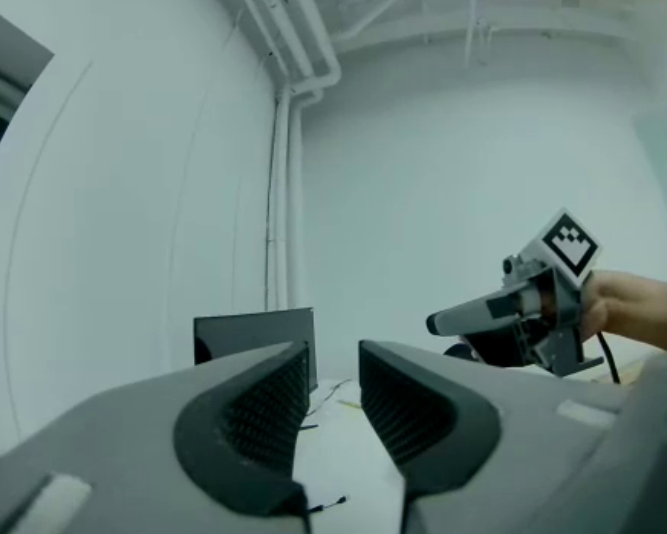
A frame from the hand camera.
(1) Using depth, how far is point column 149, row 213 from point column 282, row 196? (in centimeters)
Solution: approximately 75.3 centimeters
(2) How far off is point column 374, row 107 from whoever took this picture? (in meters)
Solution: approximately 1.469 meters
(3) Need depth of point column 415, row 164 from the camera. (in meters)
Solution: approximately 1.348 meters
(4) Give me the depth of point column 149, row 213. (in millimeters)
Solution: approximately 581 millimeters
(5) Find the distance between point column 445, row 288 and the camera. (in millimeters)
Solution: approximately 1246 millimeters
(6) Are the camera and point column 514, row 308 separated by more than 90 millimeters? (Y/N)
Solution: Y
